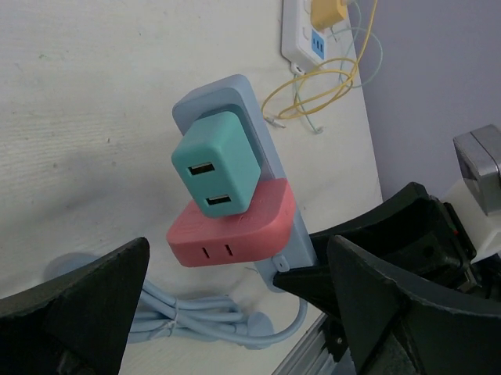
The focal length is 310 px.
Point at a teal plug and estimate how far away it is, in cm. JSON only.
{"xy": [214, 162], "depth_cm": 12.8}
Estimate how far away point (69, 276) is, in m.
0.095
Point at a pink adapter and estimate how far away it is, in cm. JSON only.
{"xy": [251, 236], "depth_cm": 13.6}
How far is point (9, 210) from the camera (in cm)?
19.2
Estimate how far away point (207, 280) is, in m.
0.306
